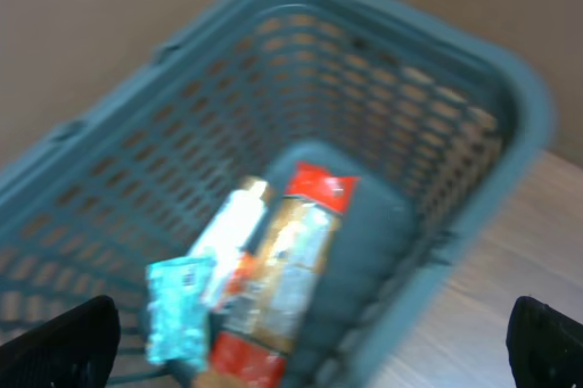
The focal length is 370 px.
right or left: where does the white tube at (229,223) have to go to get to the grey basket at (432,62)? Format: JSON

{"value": "right"}

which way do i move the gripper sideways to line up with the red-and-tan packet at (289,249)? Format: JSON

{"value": "left"}

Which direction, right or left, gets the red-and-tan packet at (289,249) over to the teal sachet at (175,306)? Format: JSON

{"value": "left"}

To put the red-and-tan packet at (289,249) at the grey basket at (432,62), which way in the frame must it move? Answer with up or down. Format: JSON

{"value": "up"}

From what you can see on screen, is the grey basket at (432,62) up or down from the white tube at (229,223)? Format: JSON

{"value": "up"}

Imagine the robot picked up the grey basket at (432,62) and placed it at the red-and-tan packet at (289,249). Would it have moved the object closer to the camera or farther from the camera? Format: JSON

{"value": "farther"}

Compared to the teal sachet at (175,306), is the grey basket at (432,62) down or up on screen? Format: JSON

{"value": "up"}

